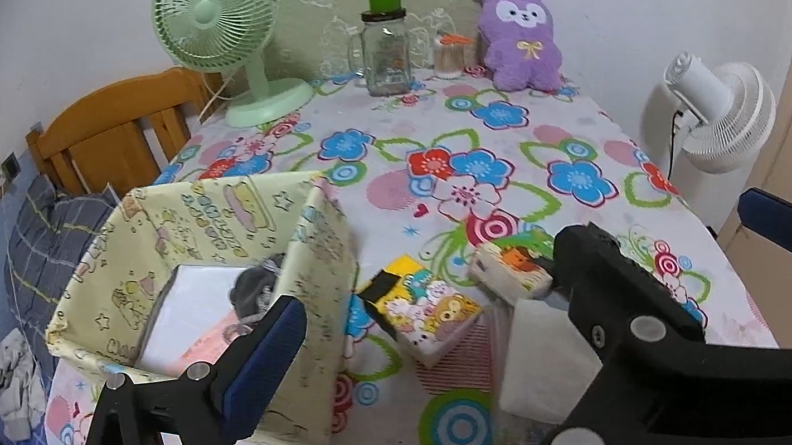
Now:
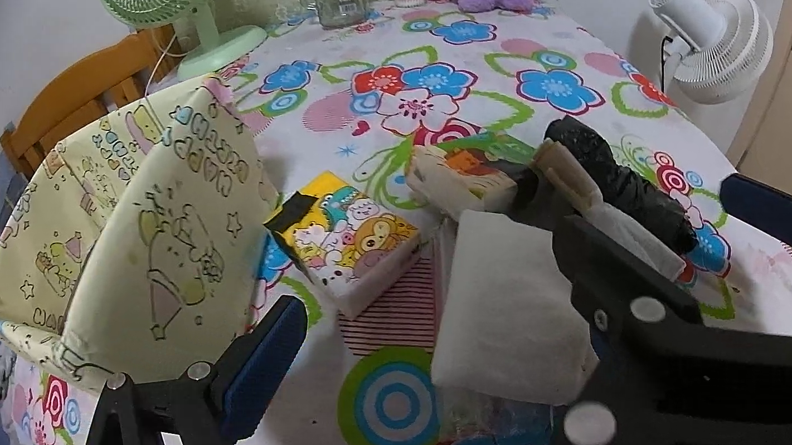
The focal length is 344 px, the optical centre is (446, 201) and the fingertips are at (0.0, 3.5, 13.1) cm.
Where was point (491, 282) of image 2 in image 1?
[539, 346]
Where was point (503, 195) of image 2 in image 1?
[543, 286]
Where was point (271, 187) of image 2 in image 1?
[353, 260]
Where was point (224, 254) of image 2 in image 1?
[333, 319]
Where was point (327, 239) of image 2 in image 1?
[411, 310]
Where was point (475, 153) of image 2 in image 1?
[521, 251]
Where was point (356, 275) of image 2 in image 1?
[439, 339]
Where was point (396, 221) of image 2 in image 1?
[464, 300]
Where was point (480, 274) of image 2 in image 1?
[531, 341]
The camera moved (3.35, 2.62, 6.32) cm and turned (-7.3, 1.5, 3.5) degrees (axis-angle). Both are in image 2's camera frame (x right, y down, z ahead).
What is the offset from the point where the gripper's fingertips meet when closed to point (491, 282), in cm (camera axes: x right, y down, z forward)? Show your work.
In image 1: (539, 346)
Lens distortion: too large to triangulate
Estimated depth ≈ 11.9 cm
Right of the camera = (x - centre x) * depth / focal length = (491 - 446) * 11.9 / 344 = 1.6 cm
Down from the camera = (y - centre y) * depth / focal length = (282 - 201) * 11.9 / 344 = 2.8 cm
Offset = (right, down, depth) - fingertips = (1.6, 2.8, 11.9) - (0.0, 3.5, 13.1) = (1.6, -0.7, -1.2) cm
Would closing now pinch that exact spot? yes
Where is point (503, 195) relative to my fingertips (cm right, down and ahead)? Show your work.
In image 1: (543, 286)
Lens distortion: too large to triangulate
Estimated depth ≈ 15.1 cm
Right of the camera = (x - centre x) * depth / focal length = (503 - 446) * 15.1 / 344 = 2.5 cm
Down from the camera = (y - centre y) * depth / focal length = (195 - 201) * 15.1 / 344 = -0.3 cm
Offset = (right, down, depth) - fingertips = (2.5, -0.3, 15.1) - (0.0, 3.5, 13.1) = (2.5, -3.8, 2.0) cm
Would closing now pinch that exact spot? no
